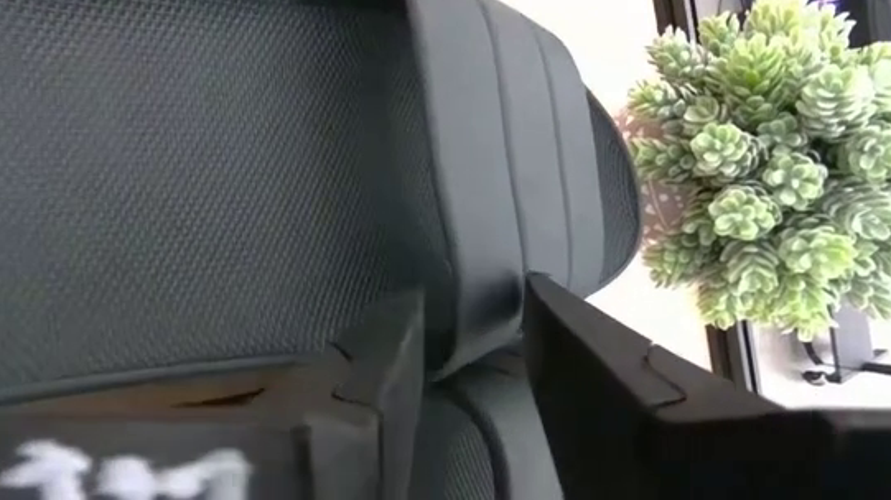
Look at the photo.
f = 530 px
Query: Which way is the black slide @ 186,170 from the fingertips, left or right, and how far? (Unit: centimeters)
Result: left by 5.6 cm
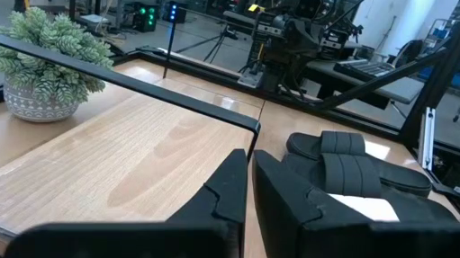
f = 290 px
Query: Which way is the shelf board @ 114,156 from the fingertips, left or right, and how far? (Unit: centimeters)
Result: left by 12.7 cm
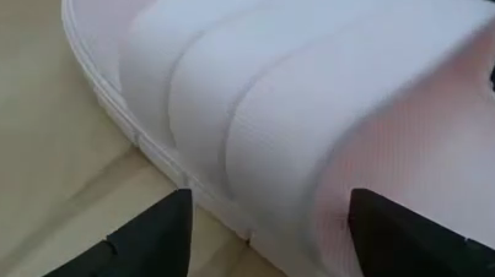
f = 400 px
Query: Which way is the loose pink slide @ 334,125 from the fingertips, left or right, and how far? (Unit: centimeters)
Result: right by 1.1 cm
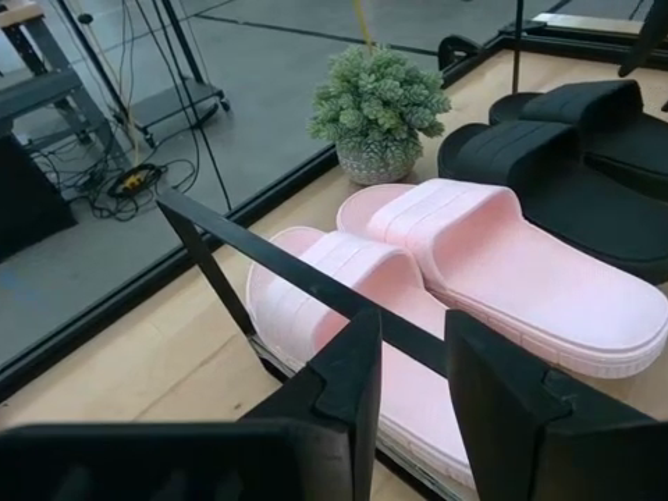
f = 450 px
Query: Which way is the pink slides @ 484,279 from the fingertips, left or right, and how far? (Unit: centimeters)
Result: right by 6.3 cm
